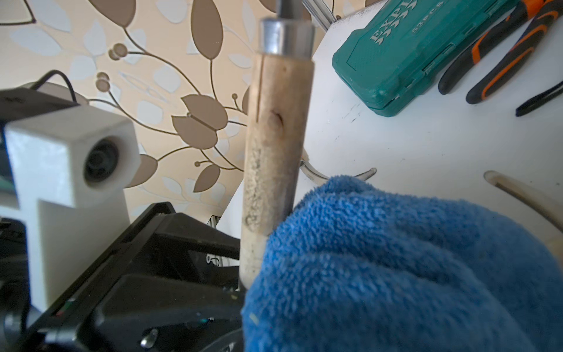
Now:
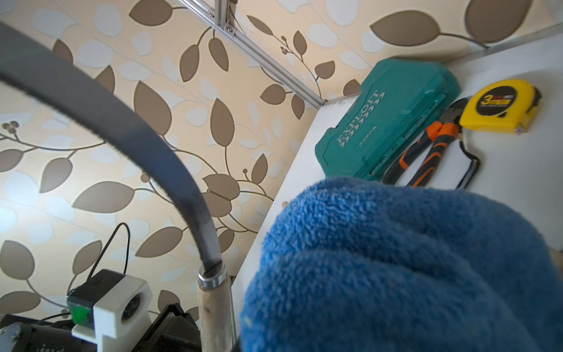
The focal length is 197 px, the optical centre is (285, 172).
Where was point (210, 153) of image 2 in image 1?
[191, 65]
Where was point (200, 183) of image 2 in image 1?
[178, 103]
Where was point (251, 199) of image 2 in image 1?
[240, 132]
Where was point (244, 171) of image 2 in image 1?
[234, 96]
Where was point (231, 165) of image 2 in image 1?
[218, 87]
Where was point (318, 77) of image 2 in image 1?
out of view
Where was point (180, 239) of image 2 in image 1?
[155, 171]
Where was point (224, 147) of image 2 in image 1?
[209, 60]
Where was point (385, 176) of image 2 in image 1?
[445, 73]
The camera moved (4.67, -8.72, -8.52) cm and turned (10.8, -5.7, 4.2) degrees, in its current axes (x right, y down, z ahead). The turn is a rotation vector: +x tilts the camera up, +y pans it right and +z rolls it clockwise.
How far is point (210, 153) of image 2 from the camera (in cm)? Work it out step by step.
Same point in image 1: (191, 65)
Lens distortion: small, but non-square pixels can throw off triangulation
Depth ≈ 70.7 cm
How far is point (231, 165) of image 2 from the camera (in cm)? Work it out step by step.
Same point in image 1: (218, 87)
Lens distortion: small, but non-square pixels can throw off triangulation
Depth ≈ 73.9 cm
